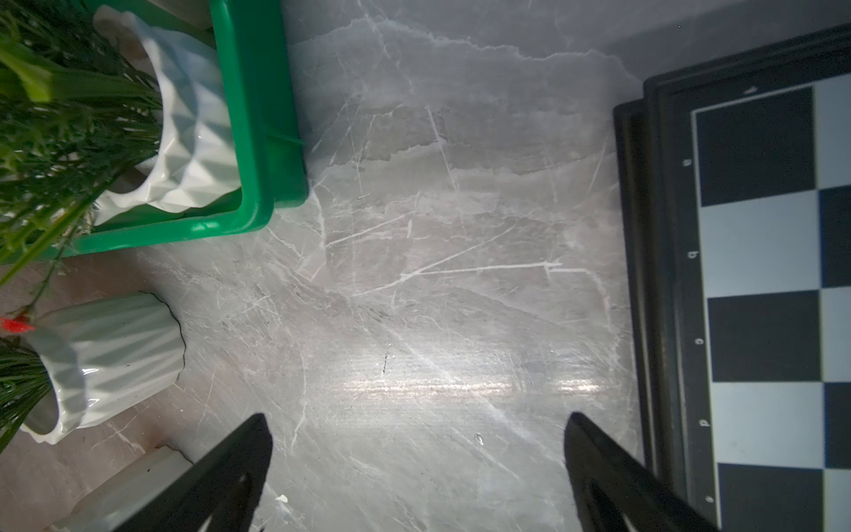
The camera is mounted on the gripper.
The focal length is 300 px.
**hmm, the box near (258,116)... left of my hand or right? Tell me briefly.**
Left for the box near (258,116).

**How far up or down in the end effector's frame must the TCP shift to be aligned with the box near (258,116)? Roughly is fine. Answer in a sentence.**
Move 8 cm up.

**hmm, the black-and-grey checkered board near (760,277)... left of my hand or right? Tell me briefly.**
Right for the black-and-grey checkered board near (760,277).

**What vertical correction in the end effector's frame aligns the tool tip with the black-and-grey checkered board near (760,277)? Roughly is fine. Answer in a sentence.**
Shift 3 cm up.

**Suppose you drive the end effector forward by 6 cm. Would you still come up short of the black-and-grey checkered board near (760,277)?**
Nope.

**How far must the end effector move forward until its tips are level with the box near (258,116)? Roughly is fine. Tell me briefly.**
11 cm.

